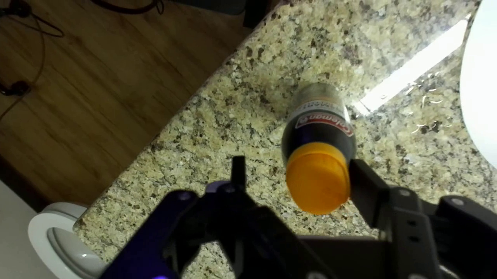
Query: how far between the toilet at <73, 262> and the yellow lid at <318, 181>
Result: ~1.440 m
Query: gripper aperture needed for the yellow lid?
Result: ~0.032 m
Query: Say the depth of the toilet.
Result: ~1.234 m
